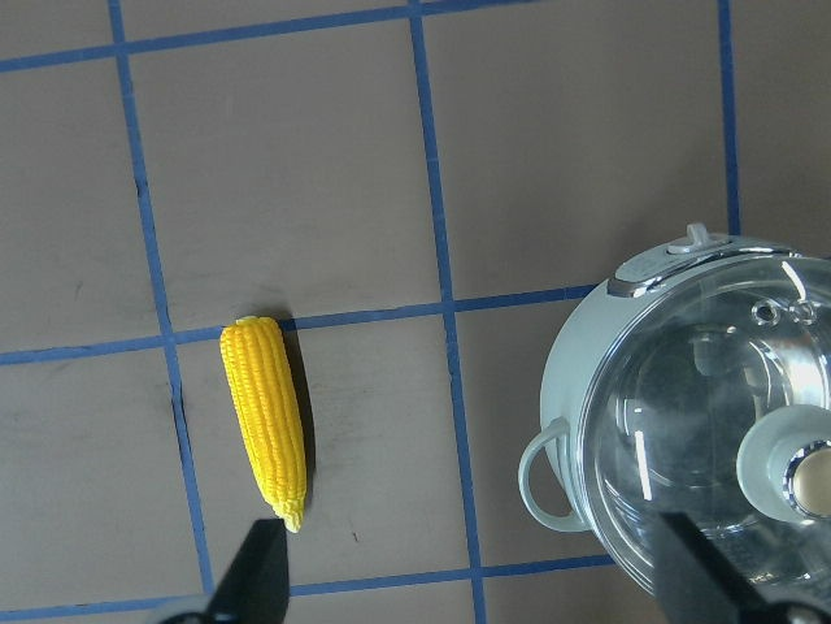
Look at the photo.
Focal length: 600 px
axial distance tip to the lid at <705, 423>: 28 cm
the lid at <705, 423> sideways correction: right by 20 cm
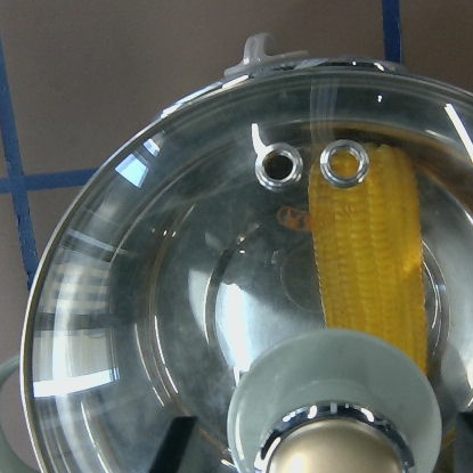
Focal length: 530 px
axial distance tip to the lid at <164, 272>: 9 cm
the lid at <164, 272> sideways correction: left by 7 cm
